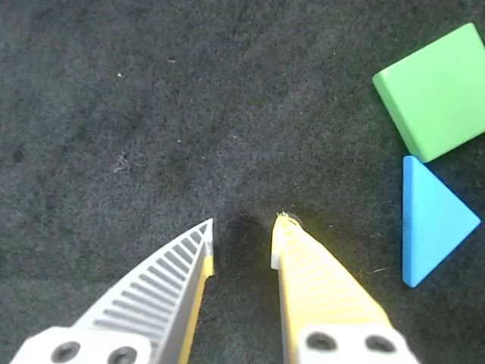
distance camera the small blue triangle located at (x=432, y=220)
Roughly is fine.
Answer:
12 centimeters
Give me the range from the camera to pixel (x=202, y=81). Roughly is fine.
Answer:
13 centimeters
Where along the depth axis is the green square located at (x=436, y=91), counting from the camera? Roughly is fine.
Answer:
11 centimeters
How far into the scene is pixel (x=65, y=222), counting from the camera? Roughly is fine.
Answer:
14 centimeters
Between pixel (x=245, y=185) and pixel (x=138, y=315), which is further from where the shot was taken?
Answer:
pixel (x=245, y=185)
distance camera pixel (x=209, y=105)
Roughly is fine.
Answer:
13 centimeters
